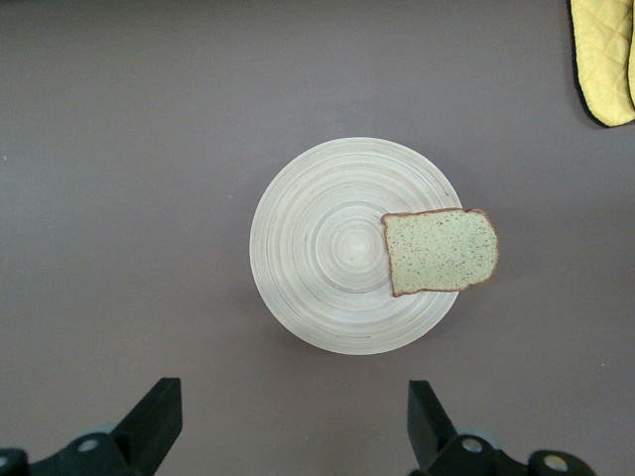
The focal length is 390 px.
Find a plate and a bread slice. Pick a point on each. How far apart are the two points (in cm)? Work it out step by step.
Plate: at (318, 257), depth ≈ 55.1 cm
Bread slice: at (442, 250), depth ≈ 50.1 cm
Difference in the image plane ≈ 16.1 cm
Depth difference = 55.1 − 50.1 = 5.0 cm
Total distance = √(difference in the image plane² + depth difference²) = √(16.1² + 5.0²) = 16.9 cm
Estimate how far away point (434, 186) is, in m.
0.51
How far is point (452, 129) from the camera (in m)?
0.53
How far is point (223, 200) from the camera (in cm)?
55.4
